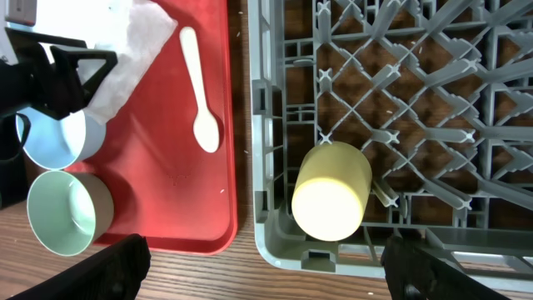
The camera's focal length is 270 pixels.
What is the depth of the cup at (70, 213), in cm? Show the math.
Real span: about 12.1 cm
Edge pixels: (27, 213), (112, 213)
Span in the image = 112 - 27 = 85 px
Distance from the camera = focal length * real span / span in the image = 270 * 12.1 / 85 = 38.4 cm
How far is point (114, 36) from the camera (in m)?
0.347
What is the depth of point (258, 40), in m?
0.225
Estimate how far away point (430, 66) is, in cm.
28.1
